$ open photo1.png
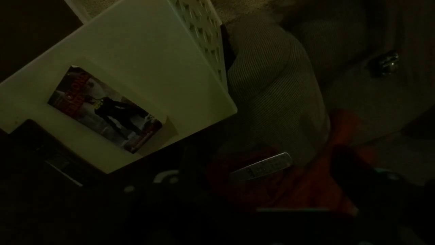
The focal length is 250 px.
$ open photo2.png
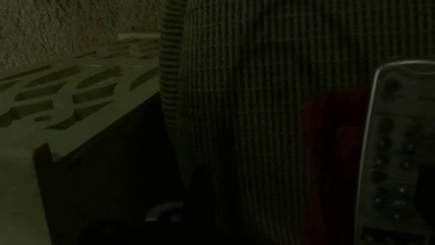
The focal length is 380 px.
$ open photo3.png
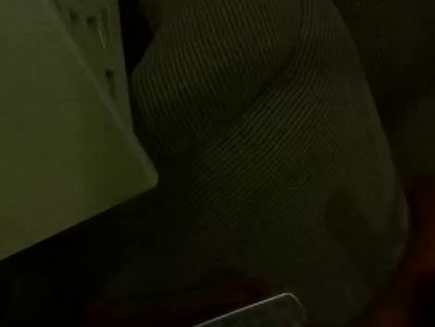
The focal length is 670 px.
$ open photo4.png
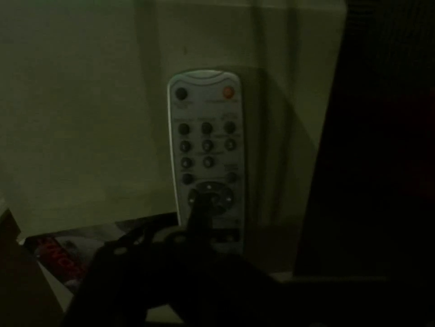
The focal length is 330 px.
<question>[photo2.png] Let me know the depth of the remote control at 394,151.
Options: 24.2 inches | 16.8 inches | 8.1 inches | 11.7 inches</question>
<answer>8.1 inches</answer>
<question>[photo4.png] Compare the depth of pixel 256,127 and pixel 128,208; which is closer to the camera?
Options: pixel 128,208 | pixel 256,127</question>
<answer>pixel 256,127</answer>
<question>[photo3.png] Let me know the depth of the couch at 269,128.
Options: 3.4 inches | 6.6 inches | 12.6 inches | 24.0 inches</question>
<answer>24.0 inches</answer>
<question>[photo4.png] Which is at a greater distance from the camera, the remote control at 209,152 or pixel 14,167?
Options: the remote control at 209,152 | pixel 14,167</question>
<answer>pixel 14,167</answer>
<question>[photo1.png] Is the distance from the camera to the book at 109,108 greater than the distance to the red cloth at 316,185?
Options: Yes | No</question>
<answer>No</answer>
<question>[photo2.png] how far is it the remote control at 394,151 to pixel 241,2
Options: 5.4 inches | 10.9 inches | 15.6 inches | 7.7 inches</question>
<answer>5.4 inches</answer>
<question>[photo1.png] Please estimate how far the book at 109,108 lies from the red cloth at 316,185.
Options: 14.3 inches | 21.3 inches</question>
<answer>21.3 inches</answer>
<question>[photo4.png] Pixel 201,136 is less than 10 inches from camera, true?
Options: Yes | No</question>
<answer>Yes</answer>
